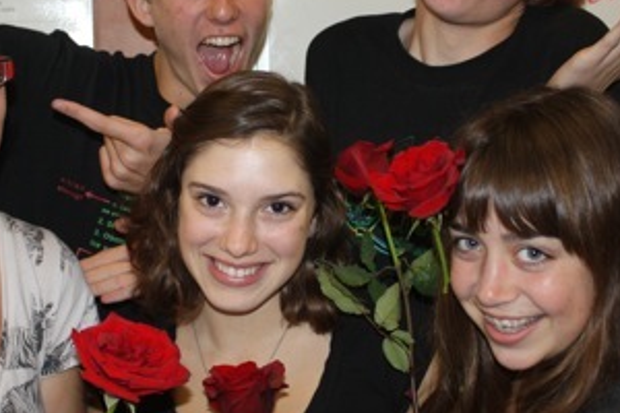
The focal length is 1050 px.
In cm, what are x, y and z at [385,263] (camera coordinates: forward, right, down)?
(194, 14, 10)

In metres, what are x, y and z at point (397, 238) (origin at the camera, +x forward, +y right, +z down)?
(1.82, 0.15, 0.05)

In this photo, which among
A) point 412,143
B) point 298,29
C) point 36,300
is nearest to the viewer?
point 36,300

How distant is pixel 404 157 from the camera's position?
4.74 feet

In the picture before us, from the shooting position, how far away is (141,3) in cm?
233

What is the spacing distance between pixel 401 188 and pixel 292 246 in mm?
395

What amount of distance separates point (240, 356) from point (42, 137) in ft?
2.35

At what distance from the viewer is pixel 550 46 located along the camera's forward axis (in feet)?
7.06

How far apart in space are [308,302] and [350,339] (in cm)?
10

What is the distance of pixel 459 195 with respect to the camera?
1537 millimetres

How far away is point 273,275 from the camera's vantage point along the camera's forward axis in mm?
1783

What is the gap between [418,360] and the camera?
1.85 m

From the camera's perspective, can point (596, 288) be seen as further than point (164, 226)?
No

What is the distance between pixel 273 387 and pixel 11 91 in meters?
1.13

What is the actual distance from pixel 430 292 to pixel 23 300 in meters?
0.67

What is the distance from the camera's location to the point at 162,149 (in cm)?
204

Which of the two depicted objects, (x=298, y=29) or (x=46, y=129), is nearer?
(x=46, y=129)

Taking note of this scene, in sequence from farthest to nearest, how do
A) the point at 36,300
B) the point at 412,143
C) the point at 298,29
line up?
the point at 298,29, the point at 412,143, the point at 36,300

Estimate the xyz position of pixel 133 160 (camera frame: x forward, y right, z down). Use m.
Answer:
(2.04, -0.34, -0.09)

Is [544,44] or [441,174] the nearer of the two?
[441,174]

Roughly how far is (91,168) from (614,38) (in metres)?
1.10

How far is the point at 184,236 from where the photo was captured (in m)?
1.80

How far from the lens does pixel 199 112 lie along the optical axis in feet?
6.04
